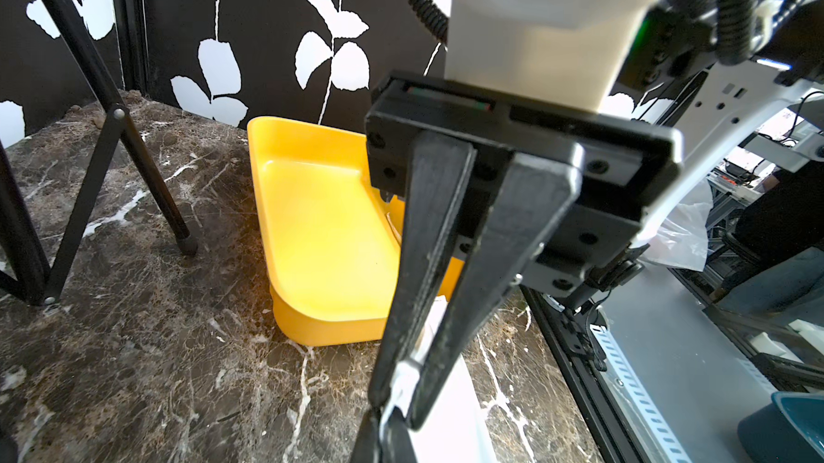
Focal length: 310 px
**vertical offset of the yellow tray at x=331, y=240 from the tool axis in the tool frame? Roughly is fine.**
Shift 10 cm down.

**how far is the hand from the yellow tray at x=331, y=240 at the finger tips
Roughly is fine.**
I'd put it at 35 cm.

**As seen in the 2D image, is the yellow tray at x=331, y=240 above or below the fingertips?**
The yellow tray at x=331, y=240 appears above the fingertips in the 2D image.

